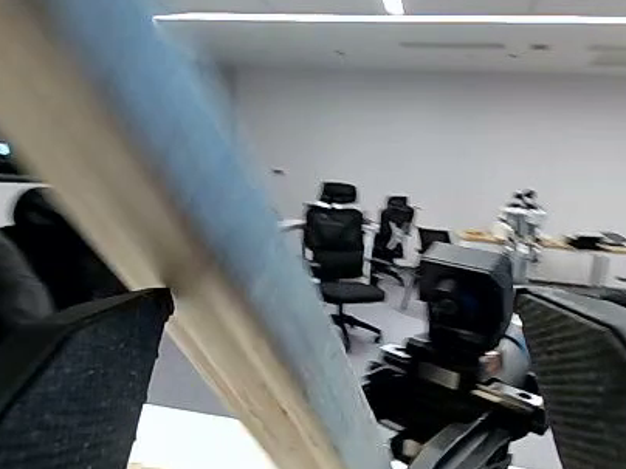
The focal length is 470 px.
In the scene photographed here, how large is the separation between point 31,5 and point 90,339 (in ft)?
0.165

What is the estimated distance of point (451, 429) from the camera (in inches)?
8.97

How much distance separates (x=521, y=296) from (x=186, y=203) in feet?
0.225

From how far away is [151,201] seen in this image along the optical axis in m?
0.088

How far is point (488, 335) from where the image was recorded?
26.1 cm

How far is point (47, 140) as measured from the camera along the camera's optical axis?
0.089m

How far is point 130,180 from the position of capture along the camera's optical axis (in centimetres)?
8.5

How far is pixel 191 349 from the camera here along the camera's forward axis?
12.0 cm

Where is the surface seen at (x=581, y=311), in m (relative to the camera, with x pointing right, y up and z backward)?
(0.043, -0.012, -0.073)

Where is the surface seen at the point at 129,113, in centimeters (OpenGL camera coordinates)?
(-3.0, 2.0, -8.0)

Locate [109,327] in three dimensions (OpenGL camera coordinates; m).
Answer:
(-0.032, -0.015, -0.074)

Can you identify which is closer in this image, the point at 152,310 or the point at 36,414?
the point at 36,414

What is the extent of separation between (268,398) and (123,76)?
3.31 inches

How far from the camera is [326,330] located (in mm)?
129

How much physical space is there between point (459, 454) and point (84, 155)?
20.6 cm

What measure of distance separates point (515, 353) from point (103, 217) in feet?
0.856

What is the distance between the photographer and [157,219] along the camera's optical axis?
0.299 ft

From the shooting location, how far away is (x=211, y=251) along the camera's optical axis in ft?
0.312
